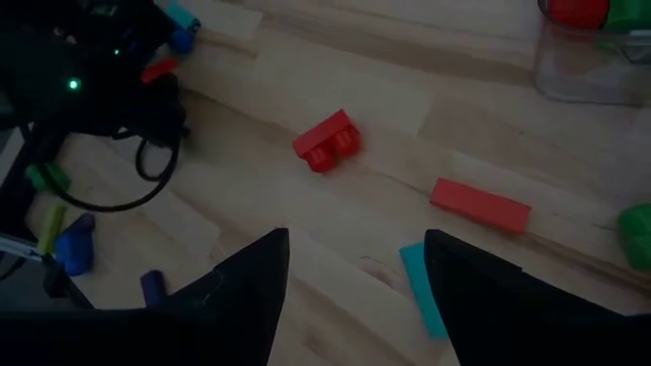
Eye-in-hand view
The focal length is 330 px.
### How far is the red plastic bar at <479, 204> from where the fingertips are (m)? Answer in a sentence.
The red plastic bar at <479, 204> lies roughly 0.203 m from the fingertips.

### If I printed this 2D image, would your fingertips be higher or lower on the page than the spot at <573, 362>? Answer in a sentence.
The fingertips are higher in the 2D image.

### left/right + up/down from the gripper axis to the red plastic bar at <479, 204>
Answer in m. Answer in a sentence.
Aligning the claw with the red plastic bar at <479, 204> in the end effector's frame takes 0.115 m right and 0.057 m down.

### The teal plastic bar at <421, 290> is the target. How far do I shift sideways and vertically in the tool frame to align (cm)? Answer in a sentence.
The in-plane displacement from the gripper axis to the teal plastic bar at <421, 290> amounts to 6.8 cm right and 12.6 cm down.

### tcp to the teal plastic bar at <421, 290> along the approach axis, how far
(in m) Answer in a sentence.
The approach depth from the fingertips to the teal plastic bar at <421, 290> is about 0.134 m.

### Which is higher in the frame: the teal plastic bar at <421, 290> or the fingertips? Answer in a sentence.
In the frame, the fingertips appear higher than the teal plastic bar at <421, 290>.

